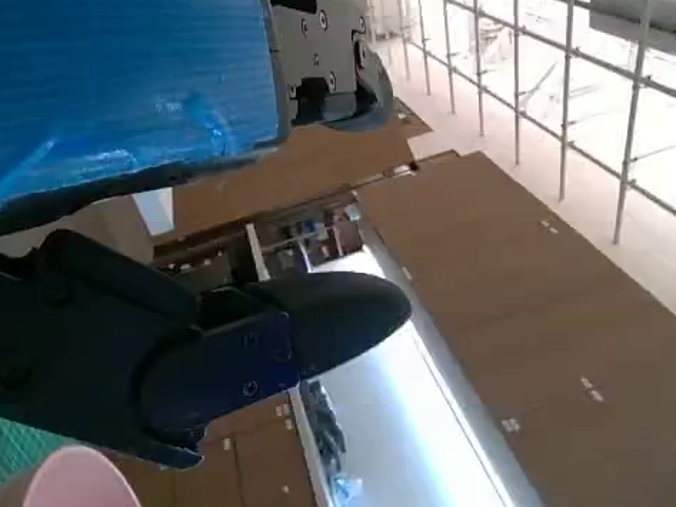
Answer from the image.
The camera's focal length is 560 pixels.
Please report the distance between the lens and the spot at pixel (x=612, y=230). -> about 127.3 inches
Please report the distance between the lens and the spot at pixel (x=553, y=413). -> about 83.3 inches
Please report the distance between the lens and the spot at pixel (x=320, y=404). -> about 105.9 inches
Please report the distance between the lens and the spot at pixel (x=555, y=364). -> about 90.0 inches
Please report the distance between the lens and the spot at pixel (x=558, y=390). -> about 86.0 inches
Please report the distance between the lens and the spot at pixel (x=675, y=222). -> about 118.1 inches
